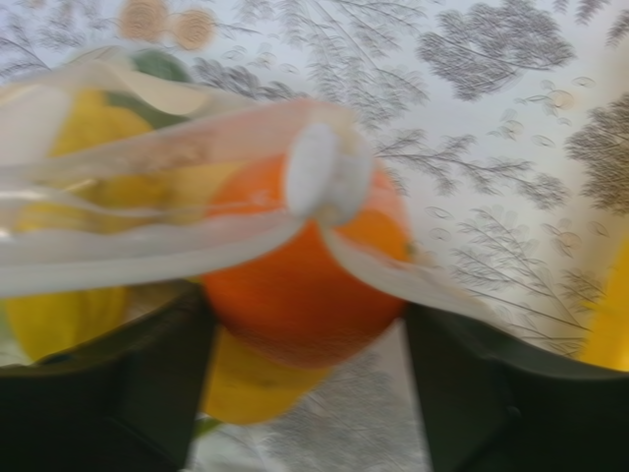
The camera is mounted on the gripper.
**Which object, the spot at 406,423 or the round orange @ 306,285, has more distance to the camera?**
The spot at 406,423

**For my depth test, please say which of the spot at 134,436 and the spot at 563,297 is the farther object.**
The spot at 563,297

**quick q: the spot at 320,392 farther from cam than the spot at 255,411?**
Yep

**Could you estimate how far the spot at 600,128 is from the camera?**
191 millimetres

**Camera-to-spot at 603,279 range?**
188 millimetres

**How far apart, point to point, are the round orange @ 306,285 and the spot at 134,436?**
58 millimetres

